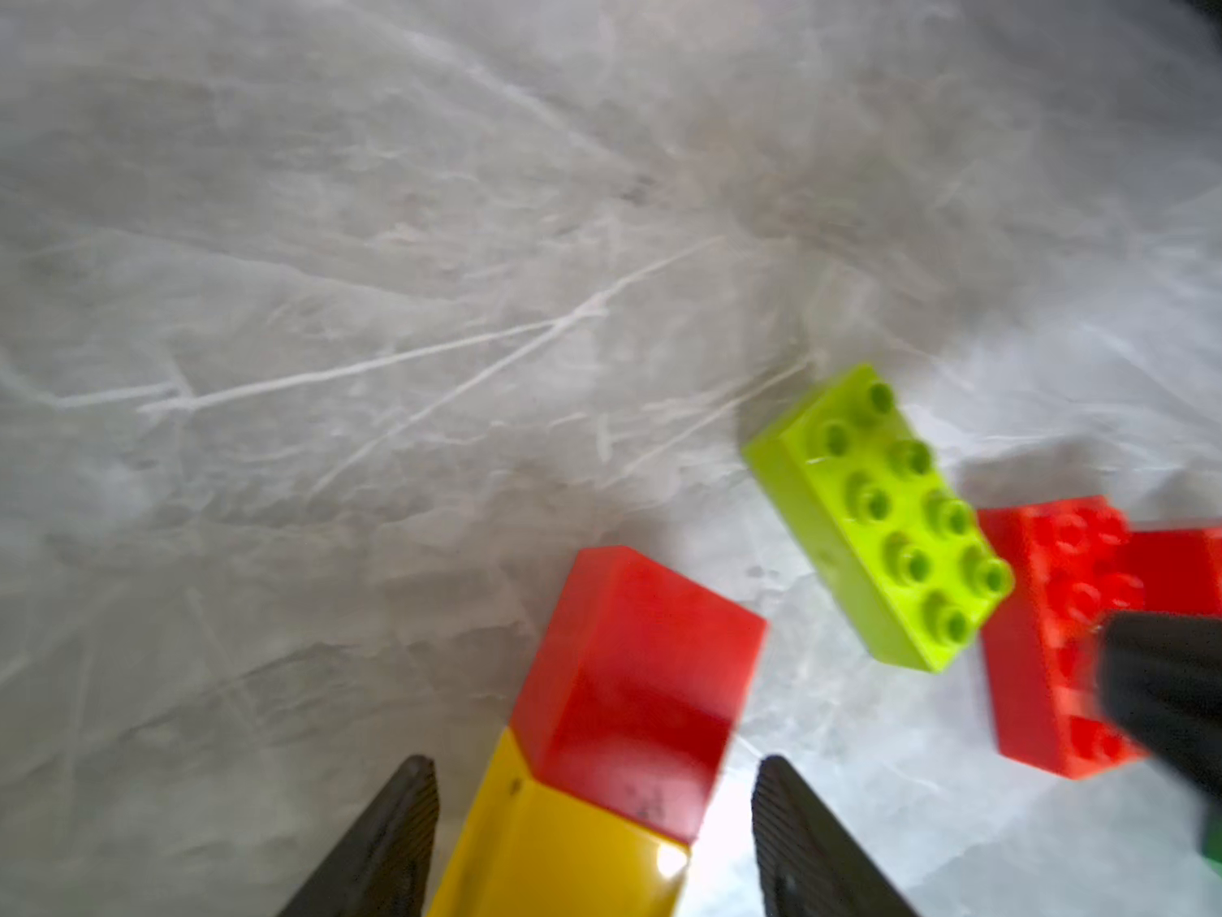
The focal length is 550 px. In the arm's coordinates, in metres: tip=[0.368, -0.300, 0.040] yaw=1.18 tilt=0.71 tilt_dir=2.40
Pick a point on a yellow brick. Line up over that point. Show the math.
Yellow brick: pixel (557, 895)
Going straight down, the gripper lands at: (593, 791)
Error right in the image ≈ -0.008 m
Error up in the image ≈ -0.011 m
Image right, in the arm's axes = (cos(yaw), sin(yaw)) = (cos(1.18), sin(1.18)) = (0.381, 0.925)
Image up, in the arm's axes = (-sin(yaw), cos(yaw)) = (-0.925, 0.381)
Move = error right · image right + error up · image up = -0.008 · (0.381, 0.925) + (-0.011) · (-0.925, 0.381) = (0.007, -0.012) m
Goal = tip + move = (0.368, -0.300) + (0.007, -0.012) = (0.375, -0.312) m
Length of the move = √(0.007² + (-0.012)²) = 0.014 m
Lined up to begin with (within 0.02 m)? 0.014 < 0.02, so yes
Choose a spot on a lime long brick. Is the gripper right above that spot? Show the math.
Lime long brick: pixel (914, 573)
Going straight down, the gripper lands at: (593, 791)
Error right in the image ≈ 0.078 m
Error up in the image ≈ 0.036 m
Image right, in the arm's axes = (cos(yaw), sin(yaw)) = (cos(1.18), sin(1.18)) = (0.381, 0.925)
Image up, in the arm's axes = (-sin(yaw), cos(yaw)) = (-0.925, 0.381)
Move = error right · image right + error up · image up = 0.078 · (0.381, 0.925) + 0.036 · (-0.925, 0.381) = (-0.004, 0.086) m
Goal = tip + move = (0.368, -0.300) + (-0.004, 0.086) = (0.364, -0.214) m
Length of the move = √((-0.004)² + 0.086²) = 0.086 m
Lined up (within 0.02 m)? 0.086 ≥ 0.02, so no
